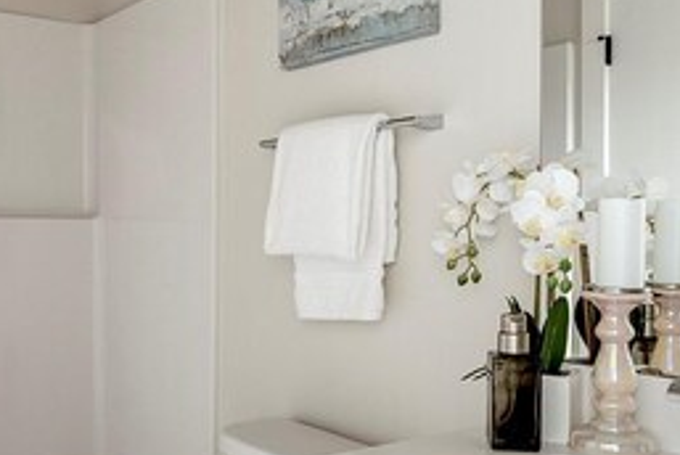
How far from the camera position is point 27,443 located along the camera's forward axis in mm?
2588

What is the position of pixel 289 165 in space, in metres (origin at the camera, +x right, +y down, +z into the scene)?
(-0.11, -0.13, 1.76)

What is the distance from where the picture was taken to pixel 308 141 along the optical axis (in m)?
1.72

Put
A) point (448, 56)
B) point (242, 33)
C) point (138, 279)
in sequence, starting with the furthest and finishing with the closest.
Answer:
point (138, 279) → point (242, 33) → point (448, 56)

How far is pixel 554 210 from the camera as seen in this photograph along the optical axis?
4.14 feet

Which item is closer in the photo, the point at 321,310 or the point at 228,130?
the point at 321,310

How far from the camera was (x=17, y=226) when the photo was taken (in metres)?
2.60

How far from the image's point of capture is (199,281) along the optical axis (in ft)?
7.30

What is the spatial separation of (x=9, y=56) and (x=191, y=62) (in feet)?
2.49

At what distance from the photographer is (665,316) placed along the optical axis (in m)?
1.29

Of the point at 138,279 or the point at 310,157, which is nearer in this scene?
the point at 310,157

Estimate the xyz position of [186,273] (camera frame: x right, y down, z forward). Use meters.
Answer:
(-0.42, 0.13, 2.29)

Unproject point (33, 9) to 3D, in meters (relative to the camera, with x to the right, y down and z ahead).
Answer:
(-0.99, -0.70, 2.70)

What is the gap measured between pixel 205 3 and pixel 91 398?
1.34 metres

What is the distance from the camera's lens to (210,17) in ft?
7.10

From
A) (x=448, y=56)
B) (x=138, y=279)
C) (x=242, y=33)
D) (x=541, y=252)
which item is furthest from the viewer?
(x=138, y=279)

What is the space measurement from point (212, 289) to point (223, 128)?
0.41m

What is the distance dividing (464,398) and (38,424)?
5.32 feet

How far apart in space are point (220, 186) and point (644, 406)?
1.20m

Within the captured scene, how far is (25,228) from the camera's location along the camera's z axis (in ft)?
8.57

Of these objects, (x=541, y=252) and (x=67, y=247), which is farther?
(x=67, y=247)

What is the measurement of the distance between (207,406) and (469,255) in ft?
3.31

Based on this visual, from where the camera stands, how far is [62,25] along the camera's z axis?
9.01 feet
